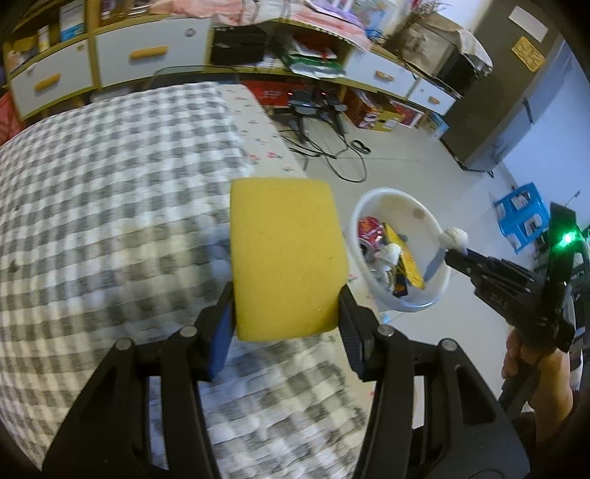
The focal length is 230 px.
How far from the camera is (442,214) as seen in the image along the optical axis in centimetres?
85.7

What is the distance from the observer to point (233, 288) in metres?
0.102

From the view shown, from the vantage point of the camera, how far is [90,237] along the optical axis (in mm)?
159

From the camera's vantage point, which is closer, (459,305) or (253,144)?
(253,144)

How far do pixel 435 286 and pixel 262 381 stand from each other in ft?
0.883

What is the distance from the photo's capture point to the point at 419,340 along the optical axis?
539 mm

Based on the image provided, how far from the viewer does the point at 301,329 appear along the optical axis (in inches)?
3.92

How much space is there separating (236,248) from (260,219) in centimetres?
1.9

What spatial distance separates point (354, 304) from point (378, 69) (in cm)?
106.0

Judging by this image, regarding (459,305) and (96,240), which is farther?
(459,305)

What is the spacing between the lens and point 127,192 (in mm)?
192

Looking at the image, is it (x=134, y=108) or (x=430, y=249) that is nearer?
(x=134, y=108)

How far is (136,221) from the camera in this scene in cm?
18.2

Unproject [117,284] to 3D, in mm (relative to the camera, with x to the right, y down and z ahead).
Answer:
(-144, 45, 151)

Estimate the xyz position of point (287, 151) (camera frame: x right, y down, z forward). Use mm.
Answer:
(2, -107, 289)

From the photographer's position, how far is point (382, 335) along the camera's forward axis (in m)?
0.072

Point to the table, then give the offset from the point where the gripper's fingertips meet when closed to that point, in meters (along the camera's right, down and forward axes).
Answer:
[92, 192], offset (-0.212, -0.078, 0.049)

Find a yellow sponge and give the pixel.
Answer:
[286,258]

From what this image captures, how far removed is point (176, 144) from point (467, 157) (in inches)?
69.76
